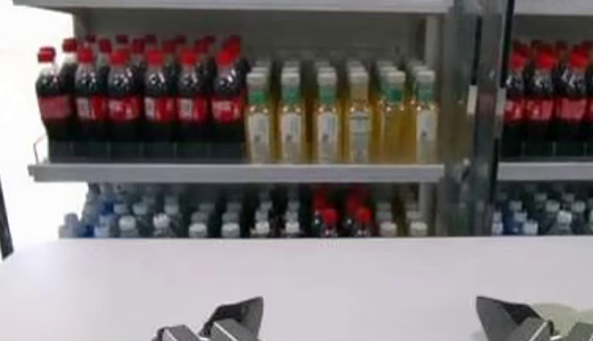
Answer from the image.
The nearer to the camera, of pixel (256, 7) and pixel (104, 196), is pixel (256, 7).
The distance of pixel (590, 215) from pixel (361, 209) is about 542 mm.
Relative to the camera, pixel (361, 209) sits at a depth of 1191 mm.
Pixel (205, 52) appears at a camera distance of 1187 mm.
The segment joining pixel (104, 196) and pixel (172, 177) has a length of 335 mm.
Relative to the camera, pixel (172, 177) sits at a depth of 1138 mm.
